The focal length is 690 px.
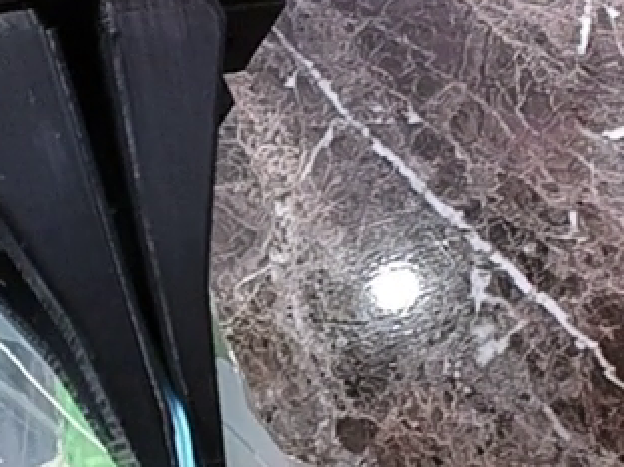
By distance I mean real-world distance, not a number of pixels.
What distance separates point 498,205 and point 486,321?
0.188 feet

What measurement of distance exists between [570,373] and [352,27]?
0.732 ft

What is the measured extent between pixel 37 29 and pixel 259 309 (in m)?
0.229

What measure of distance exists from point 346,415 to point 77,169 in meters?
0.209

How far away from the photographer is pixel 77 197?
0.293ft

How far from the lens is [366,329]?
0.292 m

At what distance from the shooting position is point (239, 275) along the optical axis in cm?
31.7

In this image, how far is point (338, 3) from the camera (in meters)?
0.394

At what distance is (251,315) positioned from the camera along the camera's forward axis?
306 mm

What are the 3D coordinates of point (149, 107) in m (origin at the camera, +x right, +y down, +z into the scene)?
(-0.023, -0.018, 0.095)

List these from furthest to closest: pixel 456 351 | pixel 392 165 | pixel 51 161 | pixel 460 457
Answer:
pixel 392 165 → pixel 456 351 → pixel 460 457 → pixel 51 161

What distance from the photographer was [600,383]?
0.863 feet

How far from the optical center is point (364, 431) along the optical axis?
271mm

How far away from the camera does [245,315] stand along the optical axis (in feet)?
1.005

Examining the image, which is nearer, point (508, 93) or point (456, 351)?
point (456, 351)

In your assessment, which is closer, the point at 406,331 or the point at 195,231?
the point at 195,231

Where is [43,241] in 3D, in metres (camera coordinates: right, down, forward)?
(-0.036, 0.001, 0.087)

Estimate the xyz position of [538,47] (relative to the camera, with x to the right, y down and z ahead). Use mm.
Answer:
(124, -101, 352)

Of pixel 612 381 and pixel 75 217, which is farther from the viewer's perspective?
pixel 612 381

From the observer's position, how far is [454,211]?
12.34 inches

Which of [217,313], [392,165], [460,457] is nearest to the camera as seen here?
[460,457]

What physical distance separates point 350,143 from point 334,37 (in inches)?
3.02

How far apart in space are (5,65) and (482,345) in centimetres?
23.6
